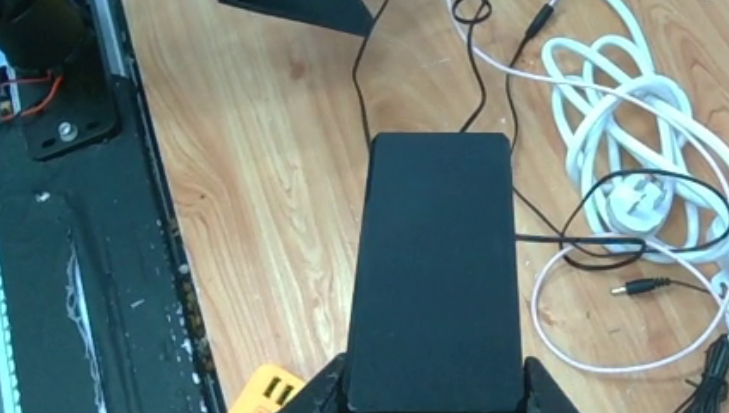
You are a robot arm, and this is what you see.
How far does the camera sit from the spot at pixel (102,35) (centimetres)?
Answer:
63.6 centimeters.
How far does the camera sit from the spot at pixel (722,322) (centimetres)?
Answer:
41.4 centimeters.
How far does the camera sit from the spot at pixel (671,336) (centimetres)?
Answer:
41.9 centimeters.
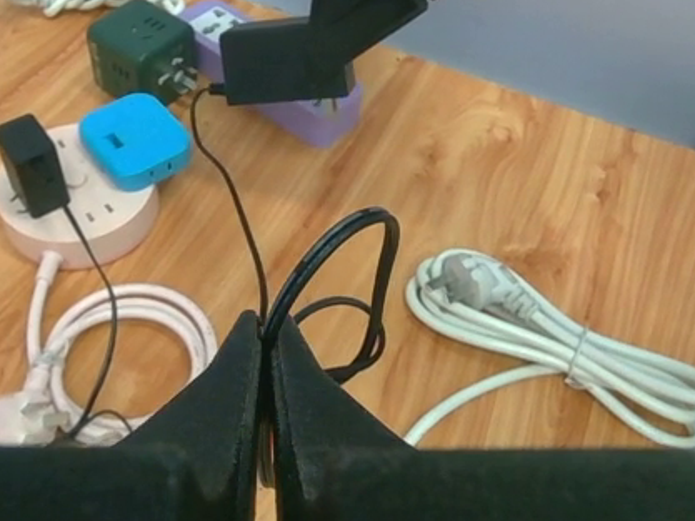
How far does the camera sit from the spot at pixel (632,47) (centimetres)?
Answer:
59.0 centimeters.
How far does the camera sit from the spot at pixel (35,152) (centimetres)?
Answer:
38.2 centimeters.
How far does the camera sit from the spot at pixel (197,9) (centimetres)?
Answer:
55.0 centimeters.
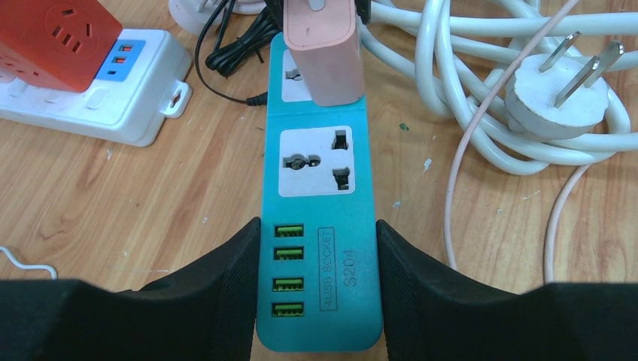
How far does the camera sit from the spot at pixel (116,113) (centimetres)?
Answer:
20.0 centimeters.
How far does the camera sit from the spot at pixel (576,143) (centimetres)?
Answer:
13.0 centimeters.
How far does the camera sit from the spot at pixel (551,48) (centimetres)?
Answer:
12.9 centimeters.
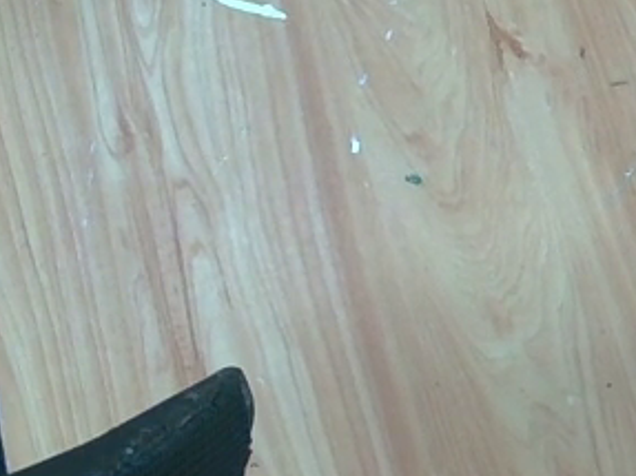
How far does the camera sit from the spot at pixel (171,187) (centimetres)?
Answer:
36.1 centimeters.
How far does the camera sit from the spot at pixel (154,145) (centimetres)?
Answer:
36.6 centimeters.
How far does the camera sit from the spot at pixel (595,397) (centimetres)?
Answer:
32.2 centimeters.
